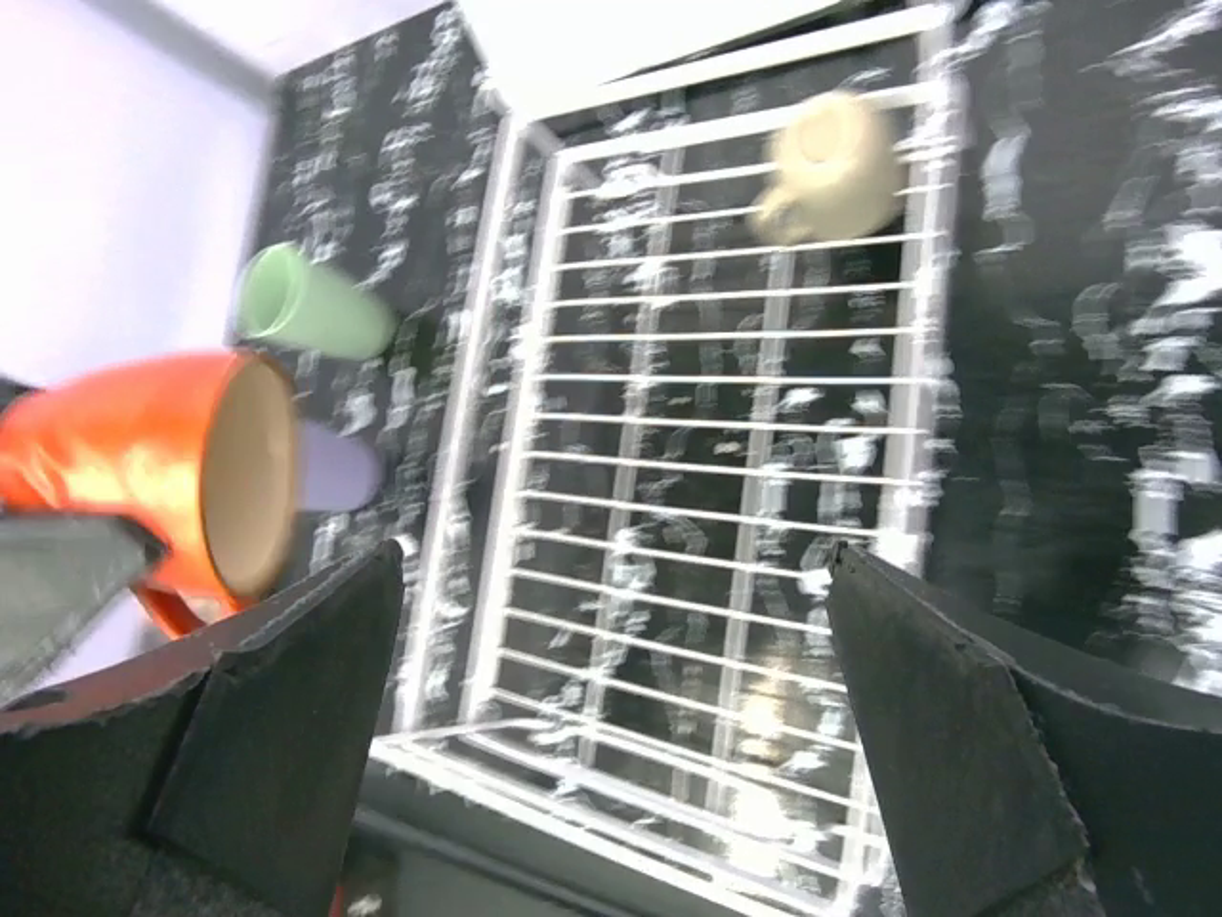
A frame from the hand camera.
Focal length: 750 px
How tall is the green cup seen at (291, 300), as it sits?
~10.5 cm

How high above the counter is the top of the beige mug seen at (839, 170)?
~9.9 cm

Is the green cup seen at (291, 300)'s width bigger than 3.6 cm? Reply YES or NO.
YES

